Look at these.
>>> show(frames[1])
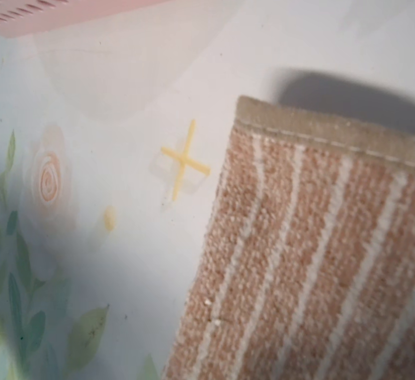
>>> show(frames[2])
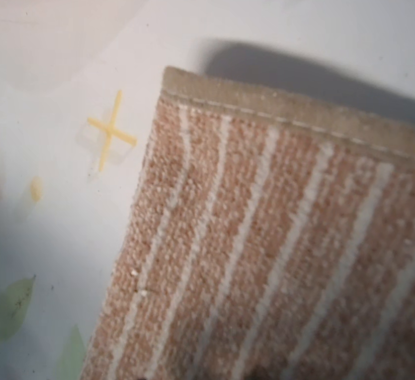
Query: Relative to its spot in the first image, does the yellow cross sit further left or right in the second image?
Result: left
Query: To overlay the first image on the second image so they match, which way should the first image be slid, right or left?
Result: left
